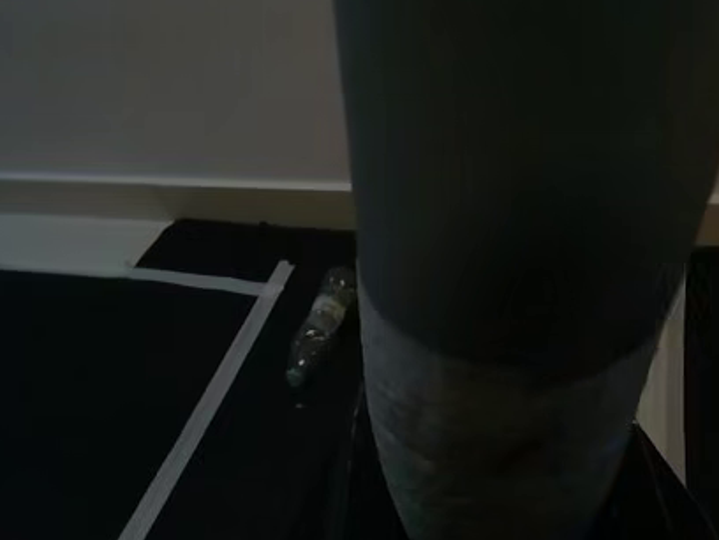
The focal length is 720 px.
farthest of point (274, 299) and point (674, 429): point (274, 299)
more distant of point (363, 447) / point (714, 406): point (714, 406)
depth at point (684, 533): 6 centimeters
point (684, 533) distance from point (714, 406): 81 centimeters
